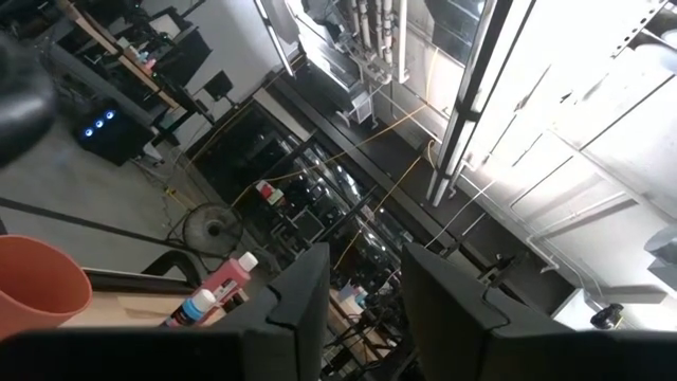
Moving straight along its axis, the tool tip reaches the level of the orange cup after 13.3 centimeters.
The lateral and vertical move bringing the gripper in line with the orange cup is 24.8 centimeters to the left and 10.8 centimeters down.
